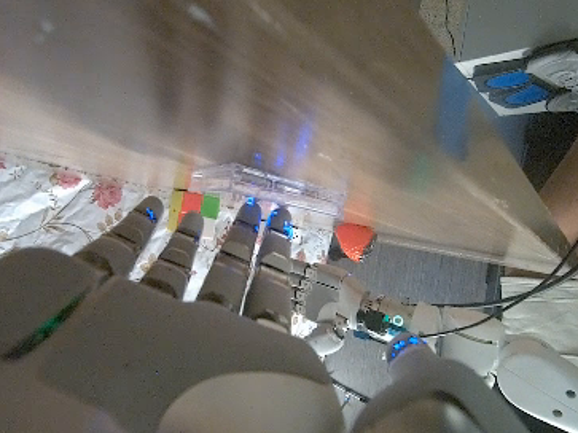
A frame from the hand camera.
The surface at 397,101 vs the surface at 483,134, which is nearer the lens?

The surface at 397,101.

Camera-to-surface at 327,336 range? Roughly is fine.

56 centimeters.

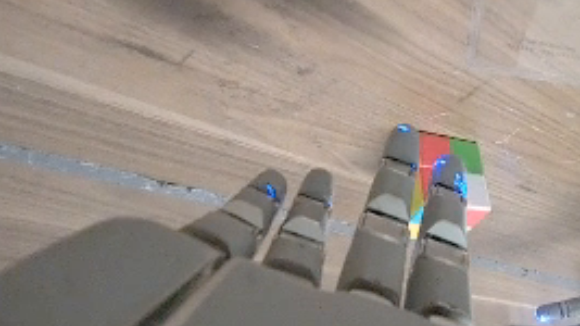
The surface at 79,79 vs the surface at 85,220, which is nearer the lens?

The surface at 79,79.

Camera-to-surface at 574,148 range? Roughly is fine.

32 centimeters.

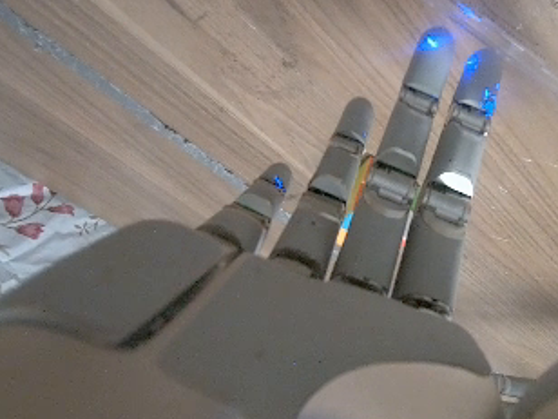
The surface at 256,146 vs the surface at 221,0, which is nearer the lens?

The surface at 221,0.

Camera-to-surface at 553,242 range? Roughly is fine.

29 centimeters.

